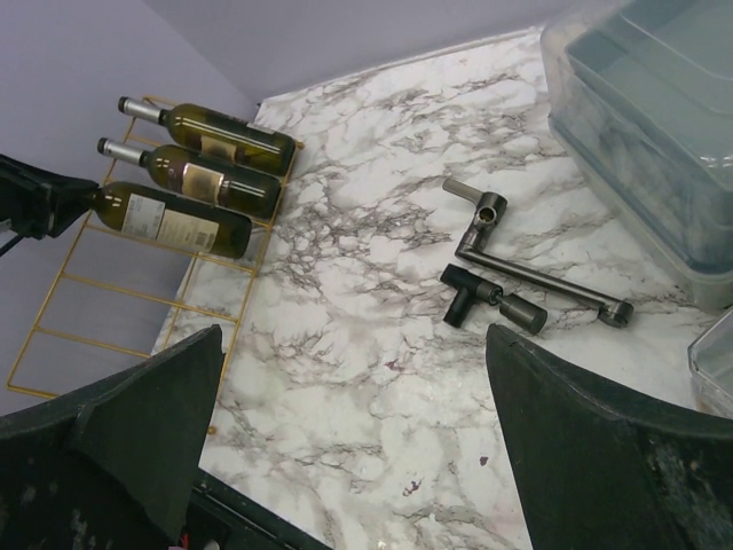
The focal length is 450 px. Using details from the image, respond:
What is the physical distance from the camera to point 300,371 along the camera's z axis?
0.61 metres

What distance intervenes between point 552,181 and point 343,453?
1.307 feet

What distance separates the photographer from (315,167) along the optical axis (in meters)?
0.78

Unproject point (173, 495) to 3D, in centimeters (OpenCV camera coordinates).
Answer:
(-4.9, 5.5, 11.2)

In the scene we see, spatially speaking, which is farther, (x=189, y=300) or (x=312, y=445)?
(x=189, y=300)

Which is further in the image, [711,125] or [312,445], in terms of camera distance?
[312,445]

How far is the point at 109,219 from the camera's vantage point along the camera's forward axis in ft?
2.06

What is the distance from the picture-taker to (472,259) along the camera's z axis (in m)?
0.51

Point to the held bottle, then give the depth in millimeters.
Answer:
[172, 217], 676 millimeters

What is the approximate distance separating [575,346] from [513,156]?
10.00 inches

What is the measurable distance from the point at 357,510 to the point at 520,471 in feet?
1.40

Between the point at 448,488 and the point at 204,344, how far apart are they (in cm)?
38.5

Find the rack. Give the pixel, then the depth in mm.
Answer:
(126,300), 820 mm

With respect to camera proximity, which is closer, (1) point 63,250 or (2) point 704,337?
(2) point 704,337

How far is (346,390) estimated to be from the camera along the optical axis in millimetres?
557

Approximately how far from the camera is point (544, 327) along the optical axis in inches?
17.94

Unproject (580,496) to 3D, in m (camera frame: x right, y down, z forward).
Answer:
(0.039, 0.041, 0.083)

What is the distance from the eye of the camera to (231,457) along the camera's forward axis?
2.020 feet

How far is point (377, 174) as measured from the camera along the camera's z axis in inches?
26.88
